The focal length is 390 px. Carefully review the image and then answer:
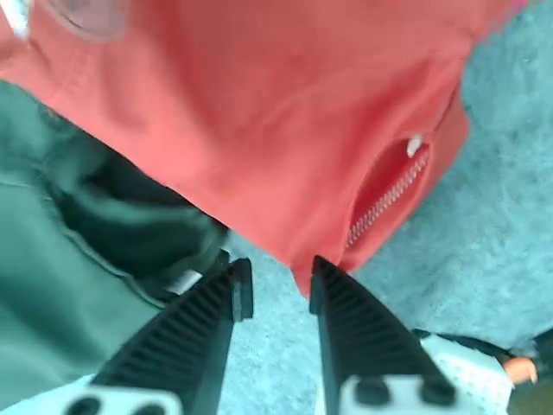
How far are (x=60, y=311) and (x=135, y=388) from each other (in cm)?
9.9

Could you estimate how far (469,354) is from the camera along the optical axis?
0.236m

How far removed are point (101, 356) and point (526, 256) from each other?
0.221 metres

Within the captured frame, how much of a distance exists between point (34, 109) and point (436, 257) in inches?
7.89

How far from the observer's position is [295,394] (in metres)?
0.252

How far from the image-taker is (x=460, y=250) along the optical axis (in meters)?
0.214

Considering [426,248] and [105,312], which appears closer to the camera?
[105,312]

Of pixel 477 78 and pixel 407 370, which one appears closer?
pixel 407 370

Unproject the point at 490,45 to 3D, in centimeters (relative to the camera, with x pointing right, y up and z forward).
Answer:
(9.4, 7.1, 17.0)

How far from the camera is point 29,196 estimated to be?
0.478 feet

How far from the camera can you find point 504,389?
236 mm

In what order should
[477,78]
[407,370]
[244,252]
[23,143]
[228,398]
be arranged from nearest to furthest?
[407,370] → [23,143] → [477,78] → [244,252] → [228,398]

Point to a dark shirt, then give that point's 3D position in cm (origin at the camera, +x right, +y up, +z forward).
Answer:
(70, 260), at (-8.0, -2.1, 15.3)

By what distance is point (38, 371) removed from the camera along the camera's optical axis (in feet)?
0.517

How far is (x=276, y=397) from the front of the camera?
0.836ft

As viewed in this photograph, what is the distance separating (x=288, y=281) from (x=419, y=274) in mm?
74

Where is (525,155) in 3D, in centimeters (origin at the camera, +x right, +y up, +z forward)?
(12.3, 2.6, 19.2)

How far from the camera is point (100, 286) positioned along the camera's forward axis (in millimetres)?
154
